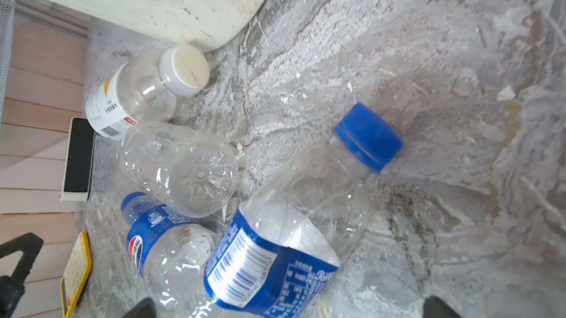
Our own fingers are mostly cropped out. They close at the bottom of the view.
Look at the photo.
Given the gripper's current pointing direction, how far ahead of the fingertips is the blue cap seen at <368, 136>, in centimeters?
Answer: 5 cm.
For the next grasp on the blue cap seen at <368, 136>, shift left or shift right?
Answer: Right.
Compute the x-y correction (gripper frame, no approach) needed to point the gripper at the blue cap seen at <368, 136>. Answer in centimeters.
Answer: Right 4 cm, then up 4 cm.
